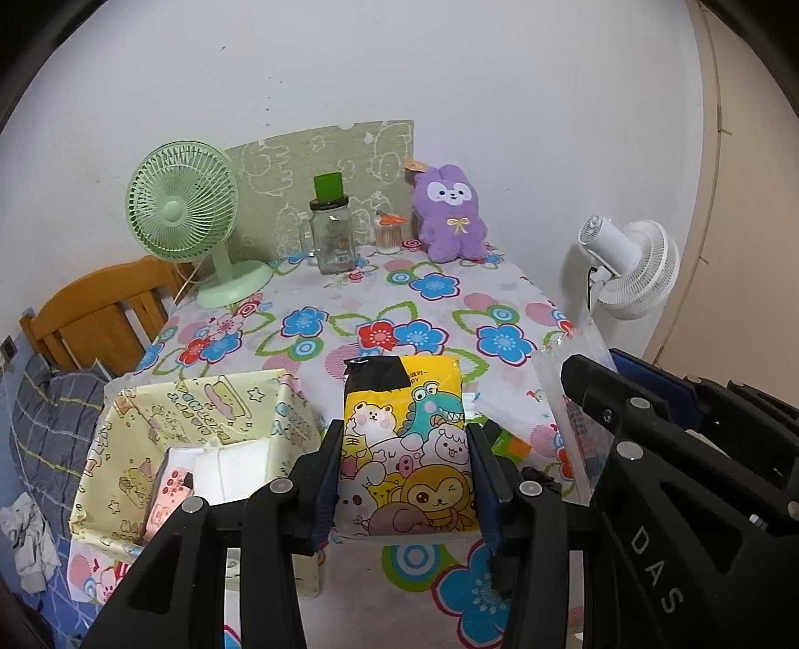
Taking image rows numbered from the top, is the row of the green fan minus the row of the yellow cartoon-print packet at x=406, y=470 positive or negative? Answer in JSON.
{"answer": "negative"}
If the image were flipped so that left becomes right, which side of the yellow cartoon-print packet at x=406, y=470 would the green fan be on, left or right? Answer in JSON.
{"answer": "right"}
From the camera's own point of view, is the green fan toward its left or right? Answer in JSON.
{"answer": "left"}
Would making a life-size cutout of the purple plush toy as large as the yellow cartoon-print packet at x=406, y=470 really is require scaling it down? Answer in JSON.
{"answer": "yes"}
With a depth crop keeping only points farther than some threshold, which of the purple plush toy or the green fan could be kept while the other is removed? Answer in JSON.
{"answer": "the purple plush toy"}
